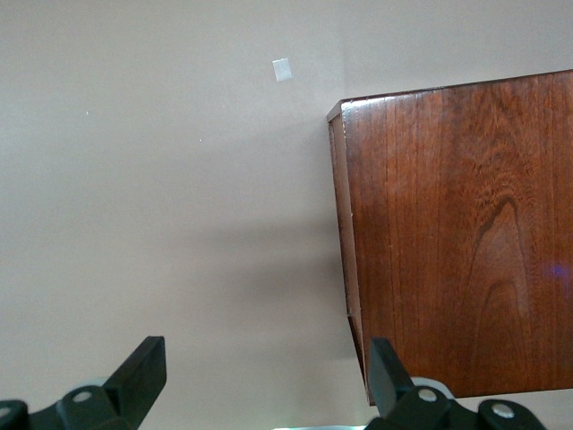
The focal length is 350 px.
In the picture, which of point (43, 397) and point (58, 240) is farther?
point (43, 397)

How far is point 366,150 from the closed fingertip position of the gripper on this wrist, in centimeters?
23.4

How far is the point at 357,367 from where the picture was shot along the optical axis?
620mm

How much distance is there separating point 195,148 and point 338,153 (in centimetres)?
24.9

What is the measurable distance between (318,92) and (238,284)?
1.110 ft

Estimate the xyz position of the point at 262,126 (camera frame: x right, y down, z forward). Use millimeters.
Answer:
(-41, -144, 541)

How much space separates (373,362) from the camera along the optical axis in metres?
0.14

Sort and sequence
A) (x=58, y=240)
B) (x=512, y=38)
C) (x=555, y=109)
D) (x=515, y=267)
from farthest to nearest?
(x=58, y=240), (x=512, y=38), (x=515, y=267), (x=555, y=109)

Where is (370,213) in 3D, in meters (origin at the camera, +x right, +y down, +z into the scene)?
(0.082, -0.005, 0.353)

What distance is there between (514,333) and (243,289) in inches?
15.45

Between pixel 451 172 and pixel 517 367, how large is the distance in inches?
9.41

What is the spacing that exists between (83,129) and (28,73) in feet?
0.38

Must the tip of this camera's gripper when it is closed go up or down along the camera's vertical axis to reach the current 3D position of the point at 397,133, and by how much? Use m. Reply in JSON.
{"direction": "up", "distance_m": 0.145}

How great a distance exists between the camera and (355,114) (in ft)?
1.09

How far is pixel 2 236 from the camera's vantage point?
592mm

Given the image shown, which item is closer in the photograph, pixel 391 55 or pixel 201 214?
pixel 391 55

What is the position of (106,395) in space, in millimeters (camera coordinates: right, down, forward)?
(-60, 58, 113)

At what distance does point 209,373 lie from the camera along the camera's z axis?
63.3 cm

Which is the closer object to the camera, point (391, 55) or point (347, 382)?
point (391, 55)

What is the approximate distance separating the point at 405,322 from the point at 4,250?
2.168 ft

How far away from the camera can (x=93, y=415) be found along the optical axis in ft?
0.33

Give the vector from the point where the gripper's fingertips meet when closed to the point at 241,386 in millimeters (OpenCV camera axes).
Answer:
(-78, 247, 472)

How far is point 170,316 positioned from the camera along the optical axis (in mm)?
613

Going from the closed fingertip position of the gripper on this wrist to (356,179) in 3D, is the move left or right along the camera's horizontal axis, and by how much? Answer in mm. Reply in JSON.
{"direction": "right", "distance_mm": 78}

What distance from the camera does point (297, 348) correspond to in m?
0.62

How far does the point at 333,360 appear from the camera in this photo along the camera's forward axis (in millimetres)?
620

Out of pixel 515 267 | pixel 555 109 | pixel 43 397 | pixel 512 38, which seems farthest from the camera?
pixel 43 397
